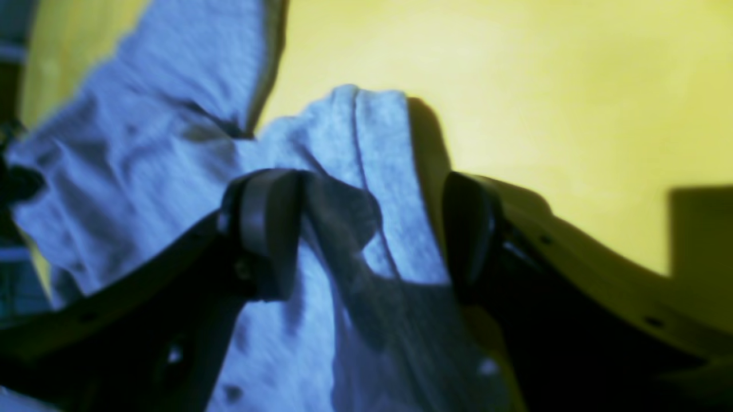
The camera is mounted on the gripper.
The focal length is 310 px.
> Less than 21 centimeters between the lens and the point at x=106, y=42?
No.
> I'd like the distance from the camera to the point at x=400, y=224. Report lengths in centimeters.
10.5
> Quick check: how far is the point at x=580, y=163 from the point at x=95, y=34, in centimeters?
49.5
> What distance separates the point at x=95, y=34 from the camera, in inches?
14.0
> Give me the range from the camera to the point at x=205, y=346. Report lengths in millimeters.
73
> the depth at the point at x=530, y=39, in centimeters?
10.4
